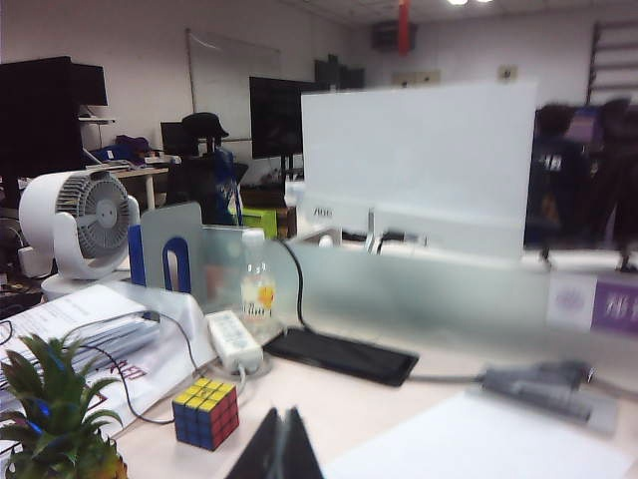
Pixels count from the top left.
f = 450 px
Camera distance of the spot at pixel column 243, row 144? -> 534.2 centimetres
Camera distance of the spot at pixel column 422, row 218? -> 90.9 centimetres
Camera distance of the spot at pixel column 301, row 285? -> 88.8 centimetres
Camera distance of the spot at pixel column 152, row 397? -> 64.1 centimetres
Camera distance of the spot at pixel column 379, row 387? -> 68.5 centimetres
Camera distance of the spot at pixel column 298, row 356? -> 77.5 centimetres
